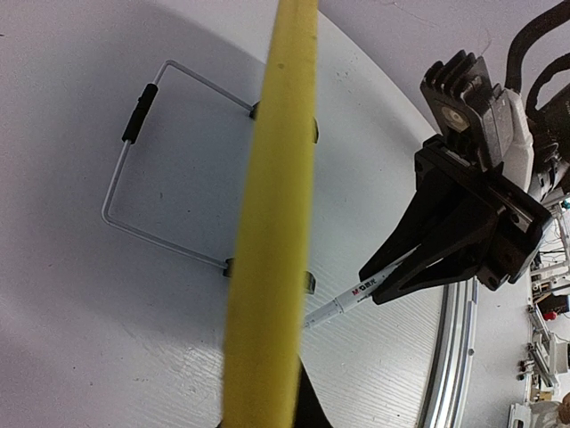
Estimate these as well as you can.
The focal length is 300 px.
Is point 209,305 nearer to the camera than point 456,396, or the other way round?
A: point 209,305 B: point 456,396
A
Give me the depth of point 186,289.
A: 9.6 centimeters B: 20.5 centimeters C: 43.7 centimeters D: 93.3 centimeters
B
Give the 3D distance separating point 209,233 and point 56,32.
A: 45.0 centimeters B: 24.6 centimeters
B
Range to point 209,233?
A: 16.2 centimeters B: 23.0 centimeters
B
Which one is deeper in the image, point 234,83 or point 213,158?
A: point 213,158 B: point 234,83
B
If I'm looking through this camera, how far away is point 56,32?
A: 8.7 centimeters B: 20.2 centimeters C: 13.3 centimeters
B
